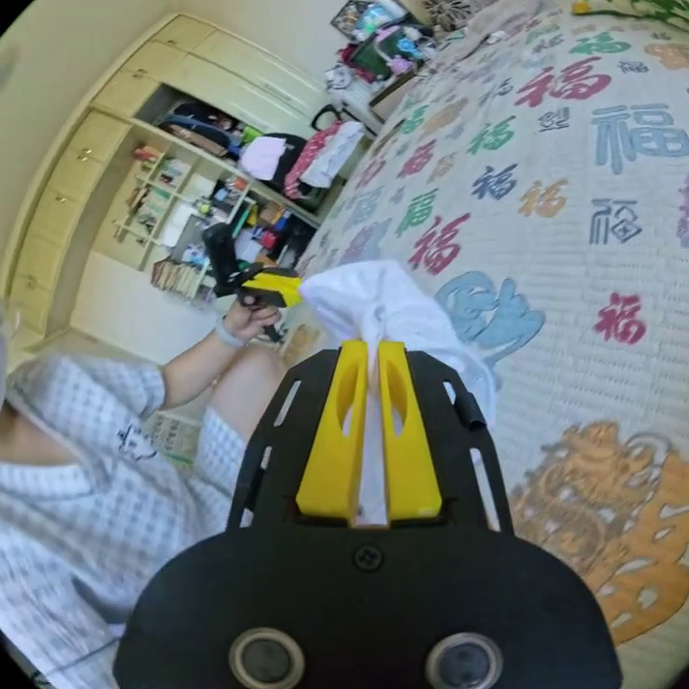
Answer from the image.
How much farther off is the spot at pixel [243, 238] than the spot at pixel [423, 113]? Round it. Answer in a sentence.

How much farther the spot at pixel [243, 238] is than the spot at pixel [423, 113] from the camera: 2.0 m.

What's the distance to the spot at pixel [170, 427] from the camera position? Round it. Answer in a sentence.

Relative to the camera, the spot at pixel [170, 427] sits at a depth of 2.1 m.

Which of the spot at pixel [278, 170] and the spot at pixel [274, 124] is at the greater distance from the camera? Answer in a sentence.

In this photo, of the spot at pixel [278, 170] and the spot at pixel [274, 124], the more distant one is the spot at pixel [274, 124].

